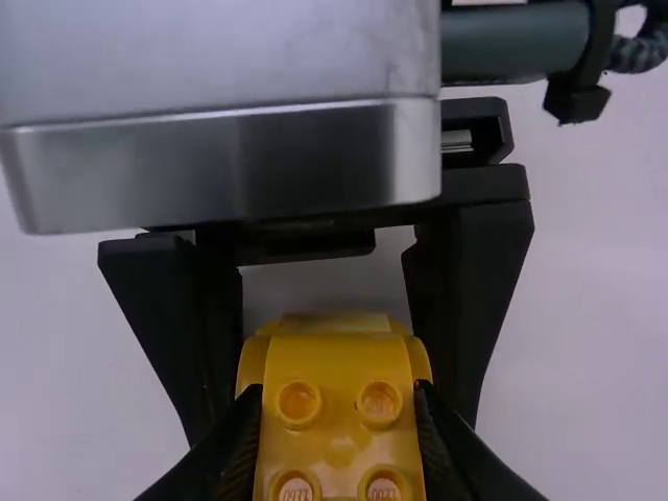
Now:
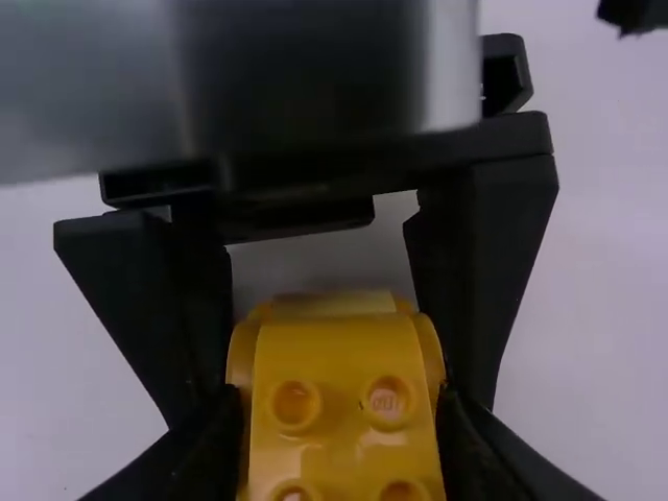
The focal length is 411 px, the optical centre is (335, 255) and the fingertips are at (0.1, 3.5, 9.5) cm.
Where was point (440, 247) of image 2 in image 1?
[431, 275]
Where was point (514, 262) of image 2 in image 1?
[492, 291]
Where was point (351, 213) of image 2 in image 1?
[354, 243]
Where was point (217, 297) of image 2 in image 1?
[233, 311]
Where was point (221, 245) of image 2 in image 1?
[235, 267]
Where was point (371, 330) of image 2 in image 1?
[367, 347]
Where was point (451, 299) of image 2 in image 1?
[439, 321]
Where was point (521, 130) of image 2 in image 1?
[501, 180]
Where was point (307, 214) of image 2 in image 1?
[314, 240]
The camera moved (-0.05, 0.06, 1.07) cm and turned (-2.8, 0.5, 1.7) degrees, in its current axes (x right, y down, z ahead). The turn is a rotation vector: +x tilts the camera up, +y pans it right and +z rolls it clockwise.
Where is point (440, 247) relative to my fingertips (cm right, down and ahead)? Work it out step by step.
In image 1: (431, 275)
Lens distortion: small
Corrected for the turn = (431, 275) rotated by (2.8, -0.5, -1.7) degrees = (427, 252)
Disparity in x = 427 - 440 = -13 px
Pixels from centre = 427 - 335 = 92 px
Depth = (focal length * move right - pixels from centre * move ahead) / disparity = (411 * (-0.05) - 92 * 1.07) / (-13) = (-20.55 - 98.44) / (-13) = -118.99 / (-13) = 9.2 cm
Right of the camera = (x - centre x) * depth / focal length = (440 - 335) * 9.2 / 411 = 2.4 cm
Down from the camera = (y - centre y) * depth / focal length = (247 - 255) * 9.2 / 411 = -0.2 cm
Offset = (right, down, depth) - fingertips = (2.4, -0.2, 9.2) - (0.1, 3.5, 9.5) = (2.3, -3.7, -0.3) cm
Between the fingers? no
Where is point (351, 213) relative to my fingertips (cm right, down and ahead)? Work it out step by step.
In image 1: (354, 243)
Lens distortion: small
Corrected for the turn = (354, 243) rotated by (2.8, -0.5, -1.7) degrees = (350, 222)
Disparity in y = 222 - 213 = 9 px, too small to triangulate
Estimated depth: about 12.1 cm
Right of the camera = (x - centre x) * depth / focal length = (351 - 335) * 12.1 / 411 = 0.5 cm
Down from the camera = (y - centre y) * depth / focal length = (213 - 255) * 12.1 / 411 = -1.2 cm
Offset = (right, down, depth) - fingertips = (0.5, -1.2, 12.1) - (0.1, 3.5, 9.5) = (0.4, -4.7, 2.6) cm
Between the fingers? no
